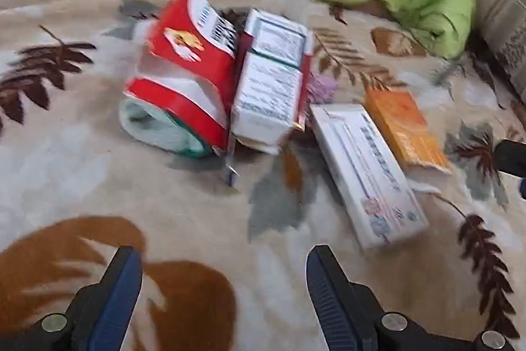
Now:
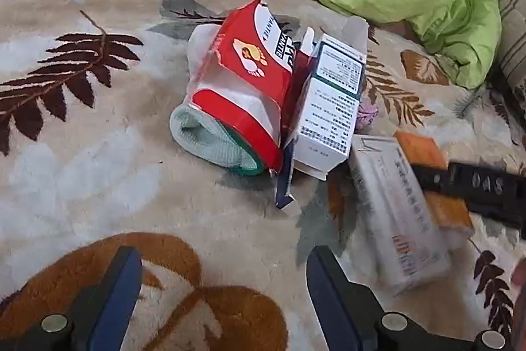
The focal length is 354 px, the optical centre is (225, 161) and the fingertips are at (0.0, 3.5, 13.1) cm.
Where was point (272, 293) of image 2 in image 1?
[221, 267]
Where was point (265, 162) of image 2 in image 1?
[206, 140]
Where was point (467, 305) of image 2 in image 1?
[451, 270]
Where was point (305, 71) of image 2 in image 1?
[245, 50]
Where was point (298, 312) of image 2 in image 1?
[249, 285]
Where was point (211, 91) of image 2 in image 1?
[146, 79]
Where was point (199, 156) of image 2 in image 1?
[148, 143]
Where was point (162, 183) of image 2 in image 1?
[110, 170]
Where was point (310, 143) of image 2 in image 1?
[251, 117]
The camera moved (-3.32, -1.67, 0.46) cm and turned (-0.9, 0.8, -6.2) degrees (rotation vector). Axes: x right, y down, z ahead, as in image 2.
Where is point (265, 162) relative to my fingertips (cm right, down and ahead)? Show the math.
Match in image 1: (206, 140)
Lens distortion: small
With the camera's turn undone = (206, 140) rotated by (0.9, -0.8, 6.2) degrees = (204, 132)
Parallax in x = 204 − 265 = -61 px
Pixels from centre = 204 − 225 = -21 px
Depth = (focal length × move right − pixels from centre × move ahead) ÷ parallax = (354 × (-3.32) − (-21) × 0.46) ÷ (-61) = (-1175.28 − (-9.66)) ÷ (-61) = -1165.62 ÷ (-61) = 19.1 cm
Right of the camera = (x − centre x) × depth ÷ focal length = (265 − 225) × 19.1 ÷ 354 = 2.2 cm
Down from the camera = (y − centre y) × depth ÷ focal length = (162 − 161) × 19.1 ÷ 354 = 0.1 cm
Offset = (right, down, depth) − fingertips = (2.2, 0.1, 19.1) − (0.0, 3.5, 13.1) = (2.2, -3.4, 6.0) cm
Would the fingertips close on that exact spot? no
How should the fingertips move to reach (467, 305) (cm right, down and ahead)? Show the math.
Match in image 1: (451, 270)
Lens distortion: too large to triangulate
Depth by eye ≈ 20.1 cm
Right of the camera ≈ 18.0 cm
Down from the camera ≈ 10.7 cm
Offset = (right, down, depth) − fingertips = (18.0, 10.7, 20.1) − (0.0, 3.5, 13.1) = (18.0, 7.2, 7.0) cm
Would the fingertips close on that exact spot? no
